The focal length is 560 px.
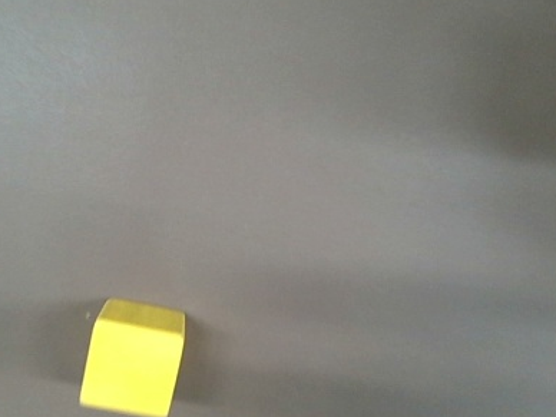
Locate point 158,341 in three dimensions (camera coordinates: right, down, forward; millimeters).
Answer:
(-66, 74, 299)

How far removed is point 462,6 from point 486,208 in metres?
0.123

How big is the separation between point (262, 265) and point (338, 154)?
3.26 inches

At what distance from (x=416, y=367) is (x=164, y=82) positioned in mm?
241

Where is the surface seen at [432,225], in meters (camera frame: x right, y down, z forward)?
(0.095, 0.011, 0.359)

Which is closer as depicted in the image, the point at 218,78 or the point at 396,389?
the point at 218,78

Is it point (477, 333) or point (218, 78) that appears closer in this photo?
point (218, 78)

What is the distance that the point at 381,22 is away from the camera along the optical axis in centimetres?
34.3

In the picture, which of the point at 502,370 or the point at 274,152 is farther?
the point at 502,370

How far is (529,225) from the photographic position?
36.7cm

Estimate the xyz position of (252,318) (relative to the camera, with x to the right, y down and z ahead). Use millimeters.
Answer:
(-16, 70, 349)

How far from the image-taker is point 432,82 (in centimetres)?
35.0

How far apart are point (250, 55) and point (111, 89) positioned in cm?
8.5

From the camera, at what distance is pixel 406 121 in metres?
0.350

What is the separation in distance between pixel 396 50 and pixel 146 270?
0.659 feet

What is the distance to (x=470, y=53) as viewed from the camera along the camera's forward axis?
35.2cm

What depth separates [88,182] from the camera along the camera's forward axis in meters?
0.328

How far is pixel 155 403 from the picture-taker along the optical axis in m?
0.300

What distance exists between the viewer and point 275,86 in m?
0.338

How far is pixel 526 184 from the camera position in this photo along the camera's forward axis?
364 millimetres

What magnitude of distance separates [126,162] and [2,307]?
0.396 ft
